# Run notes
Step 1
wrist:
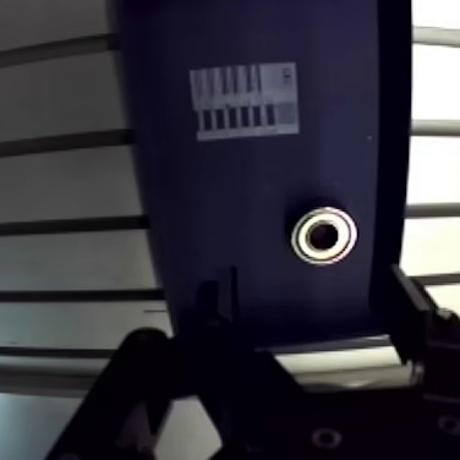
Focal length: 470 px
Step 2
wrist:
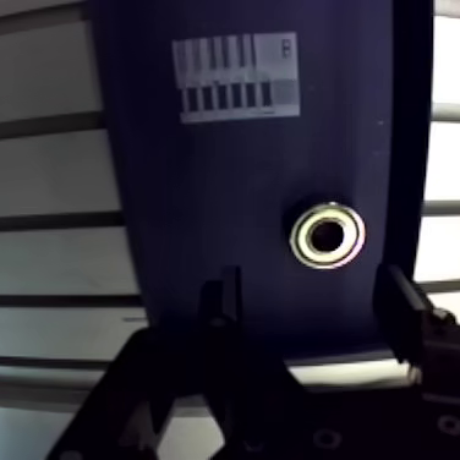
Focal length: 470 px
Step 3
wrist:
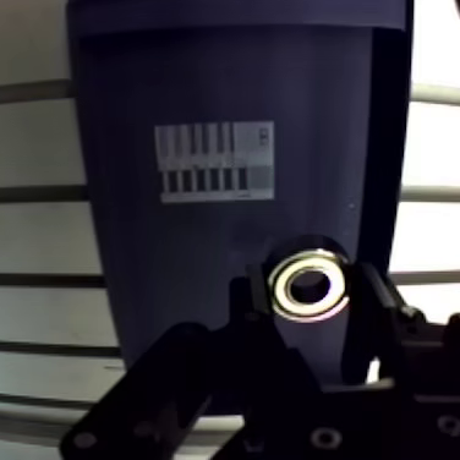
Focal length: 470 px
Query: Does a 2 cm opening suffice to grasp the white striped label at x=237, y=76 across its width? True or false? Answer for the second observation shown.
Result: False
